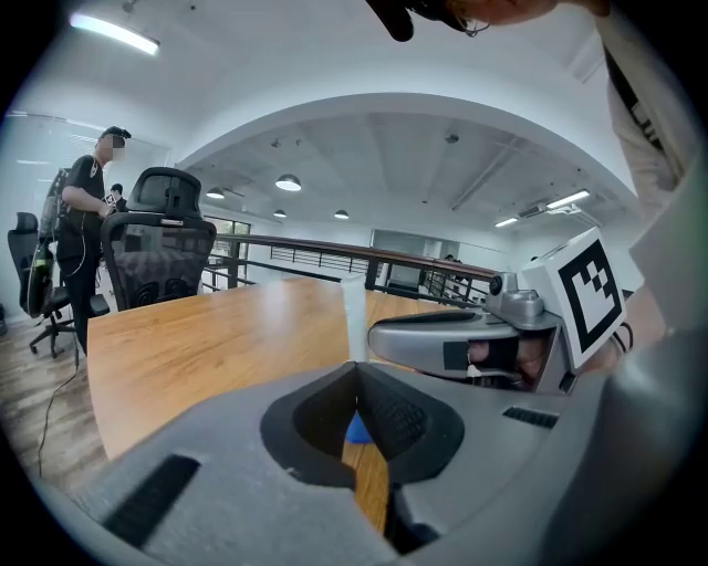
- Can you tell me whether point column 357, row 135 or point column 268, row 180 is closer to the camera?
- point column 357, row 135
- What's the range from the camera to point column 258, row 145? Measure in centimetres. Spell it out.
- three hundred fourteen centimetres
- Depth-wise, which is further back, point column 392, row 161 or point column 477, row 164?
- point column 392, row 161
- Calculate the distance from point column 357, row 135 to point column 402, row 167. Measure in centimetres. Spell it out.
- one hundred sixty-six centimetres
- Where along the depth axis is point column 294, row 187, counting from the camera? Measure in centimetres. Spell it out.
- three hundred five centimetres
